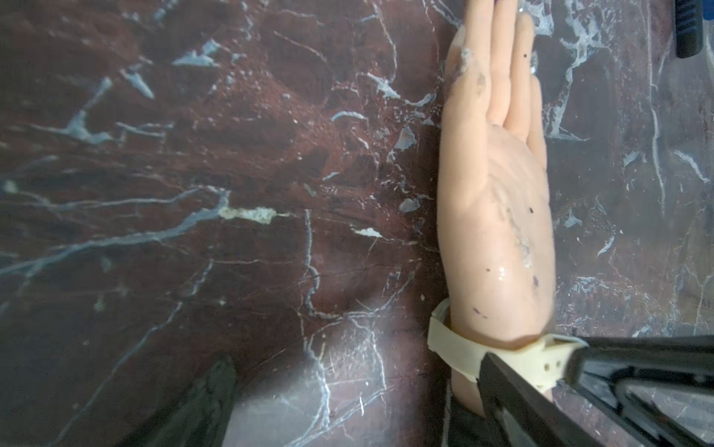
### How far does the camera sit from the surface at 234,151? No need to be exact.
Around 10 cm

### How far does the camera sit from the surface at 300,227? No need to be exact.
Around 11 cm

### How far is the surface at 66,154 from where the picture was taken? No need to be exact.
Around 8 cm

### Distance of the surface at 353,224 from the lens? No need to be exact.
Around 12 cm

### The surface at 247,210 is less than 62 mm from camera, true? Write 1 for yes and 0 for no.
0

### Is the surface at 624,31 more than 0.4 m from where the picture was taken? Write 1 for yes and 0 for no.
0

